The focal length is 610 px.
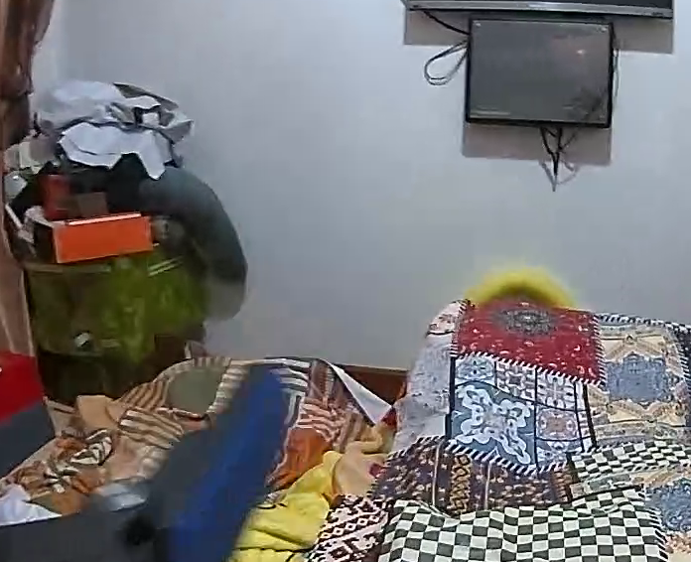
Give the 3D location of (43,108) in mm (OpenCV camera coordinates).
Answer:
(-977, -493, 1700)

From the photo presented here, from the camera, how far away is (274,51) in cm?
175.1

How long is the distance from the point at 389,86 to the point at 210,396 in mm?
987

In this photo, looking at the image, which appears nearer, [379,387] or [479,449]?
[479,449]

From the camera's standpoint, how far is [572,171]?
1576mm

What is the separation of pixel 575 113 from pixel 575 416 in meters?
0.937

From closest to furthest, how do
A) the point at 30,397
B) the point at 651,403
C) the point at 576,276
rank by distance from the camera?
the point at 651,403 → the point at 30,397 → the point at 576,276

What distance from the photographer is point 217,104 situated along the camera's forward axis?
6.055 feet

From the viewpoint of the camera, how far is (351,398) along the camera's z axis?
1.214 metres

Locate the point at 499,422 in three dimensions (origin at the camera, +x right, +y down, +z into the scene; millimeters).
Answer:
(204, 197, 802)

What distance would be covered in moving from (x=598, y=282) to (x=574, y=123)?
469mm

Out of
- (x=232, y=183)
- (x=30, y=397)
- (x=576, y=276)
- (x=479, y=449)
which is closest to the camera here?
(x=479, y=449)

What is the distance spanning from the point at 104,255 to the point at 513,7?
1.275 metres

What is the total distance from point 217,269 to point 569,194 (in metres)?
1.088

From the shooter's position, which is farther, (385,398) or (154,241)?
(154,241)

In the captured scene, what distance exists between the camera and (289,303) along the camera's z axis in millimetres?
1943

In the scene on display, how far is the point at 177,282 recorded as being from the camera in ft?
5.950

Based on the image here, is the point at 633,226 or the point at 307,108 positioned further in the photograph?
the point at 307,108

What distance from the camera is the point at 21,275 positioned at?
1.670 metres

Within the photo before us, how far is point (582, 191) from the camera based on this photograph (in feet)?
5.189

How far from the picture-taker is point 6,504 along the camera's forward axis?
75.7cm

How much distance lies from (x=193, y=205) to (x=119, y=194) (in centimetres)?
22.6

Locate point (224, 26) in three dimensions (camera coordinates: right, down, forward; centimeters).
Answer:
(-40.9, -77.6, 178.2)
